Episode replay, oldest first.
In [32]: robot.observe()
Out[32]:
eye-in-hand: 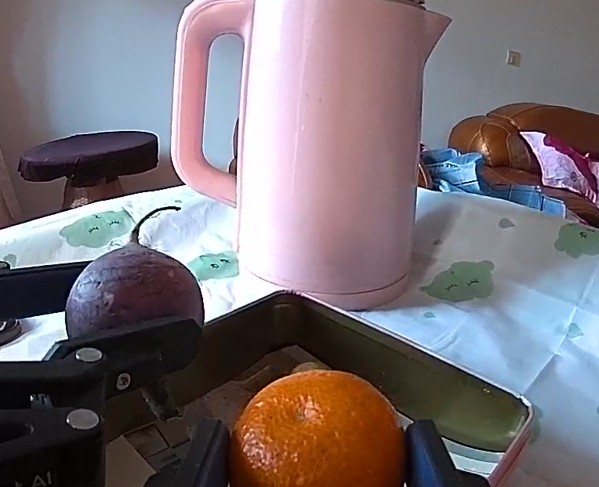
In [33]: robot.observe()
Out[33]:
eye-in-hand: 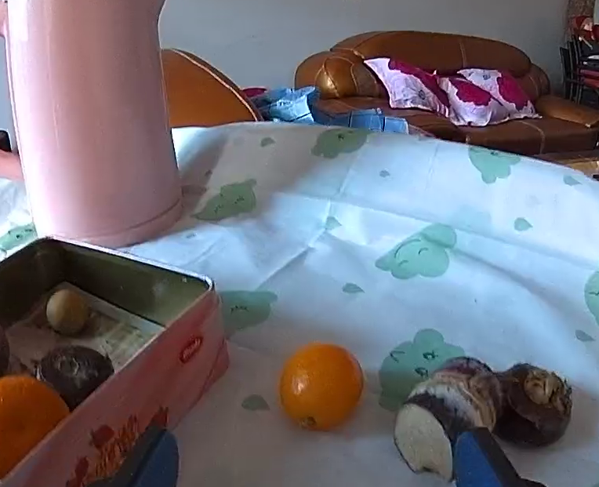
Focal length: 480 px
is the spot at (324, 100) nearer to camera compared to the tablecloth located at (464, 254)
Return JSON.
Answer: {"answer": false}
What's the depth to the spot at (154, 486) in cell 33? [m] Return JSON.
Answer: {"answer_m": 0.085}
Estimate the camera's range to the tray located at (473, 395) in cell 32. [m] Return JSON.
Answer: {"answer_m": 0.197}
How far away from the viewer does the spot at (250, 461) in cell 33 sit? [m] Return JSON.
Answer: {"answer_m": 0.187}
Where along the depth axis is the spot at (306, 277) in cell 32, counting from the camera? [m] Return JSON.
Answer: {"answer_m": 0.334}
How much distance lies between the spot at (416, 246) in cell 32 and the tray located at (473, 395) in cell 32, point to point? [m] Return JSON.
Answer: {"answer_m": 0.229}
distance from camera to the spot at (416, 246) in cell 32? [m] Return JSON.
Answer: {"answer_m": 0.415}
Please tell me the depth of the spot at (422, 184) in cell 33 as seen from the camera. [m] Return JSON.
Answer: {"answer_m": 0.375}
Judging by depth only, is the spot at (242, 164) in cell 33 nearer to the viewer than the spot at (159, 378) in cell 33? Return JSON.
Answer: {"answer": false}
